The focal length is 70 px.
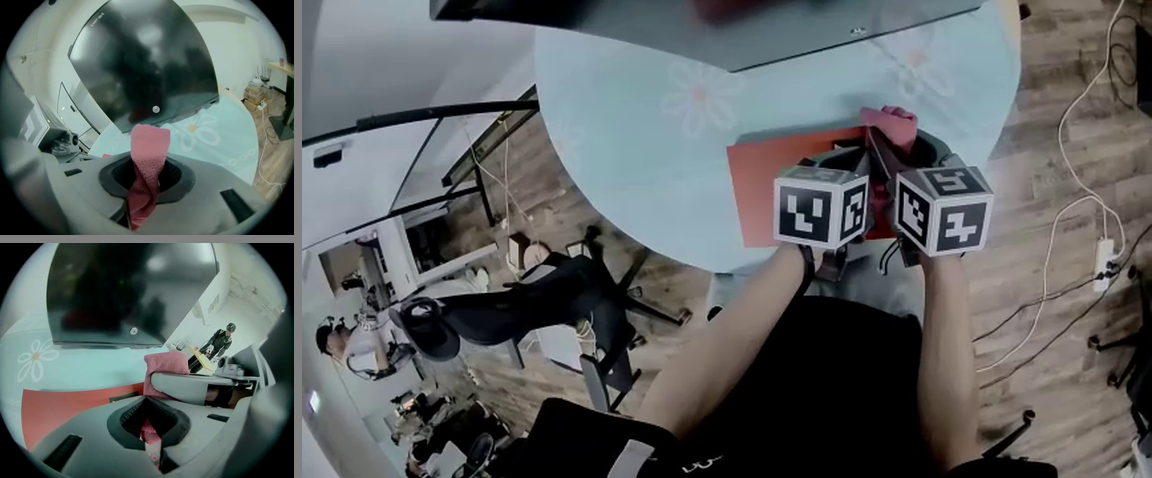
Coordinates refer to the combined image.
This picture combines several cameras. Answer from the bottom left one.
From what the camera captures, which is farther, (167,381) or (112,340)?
(112,340)

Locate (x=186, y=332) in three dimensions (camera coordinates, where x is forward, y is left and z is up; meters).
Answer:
(1.742, -1.144, 0.801)

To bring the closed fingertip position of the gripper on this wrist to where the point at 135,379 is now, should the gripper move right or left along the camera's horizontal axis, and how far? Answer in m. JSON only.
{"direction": "left", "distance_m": 0.038}

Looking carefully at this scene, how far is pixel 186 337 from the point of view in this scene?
6.365 ft

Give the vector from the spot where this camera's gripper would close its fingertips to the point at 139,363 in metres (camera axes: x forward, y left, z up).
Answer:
(0.105, 0.034, 0.045)

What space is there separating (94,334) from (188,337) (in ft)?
8.042

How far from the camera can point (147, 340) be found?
239mm

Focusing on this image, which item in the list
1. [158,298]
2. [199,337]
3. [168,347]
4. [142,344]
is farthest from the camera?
[199,337]

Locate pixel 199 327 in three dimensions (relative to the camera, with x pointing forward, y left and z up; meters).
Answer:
(1.757, -1.635, 1.041)

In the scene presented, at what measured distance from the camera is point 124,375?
165 millimetres

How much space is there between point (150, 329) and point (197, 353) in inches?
49.03

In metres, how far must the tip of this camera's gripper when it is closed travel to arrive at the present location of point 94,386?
0.115

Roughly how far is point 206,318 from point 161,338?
224.9 cm

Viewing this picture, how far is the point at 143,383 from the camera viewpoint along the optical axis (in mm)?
136

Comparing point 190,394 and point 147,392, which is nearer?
point 190,394

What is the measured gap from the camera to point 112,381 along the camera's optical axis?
5.56 inches

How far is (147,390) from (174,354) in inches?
2.64

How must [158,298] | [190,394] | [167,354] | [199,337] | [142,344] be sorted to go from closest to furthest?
[190,394] < [167,354] < [158,298] < [142,344] < [199,337]

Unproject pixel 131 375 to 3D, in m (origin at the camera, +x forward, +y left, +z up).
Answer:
(0.177, 0.041, -0.038)

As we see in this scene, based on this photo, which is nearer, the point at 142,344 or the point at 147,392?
the point at 147,392

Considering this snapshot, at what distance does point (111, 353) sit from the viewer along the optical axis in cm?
18.9

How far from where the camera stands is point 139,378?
0.181 meters

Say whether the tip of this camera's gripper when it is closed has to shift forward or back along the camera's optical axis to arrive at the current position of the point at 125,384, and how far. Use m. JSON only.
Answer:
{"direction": "forward", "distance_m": 0.043}

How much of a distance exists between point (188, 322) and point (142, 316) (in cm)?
180.6

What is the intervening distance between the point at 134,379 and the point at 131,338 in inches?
4.66

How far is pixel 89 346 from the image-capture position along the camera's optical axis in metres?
0.160

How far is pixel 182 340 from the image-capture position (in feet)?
6.498
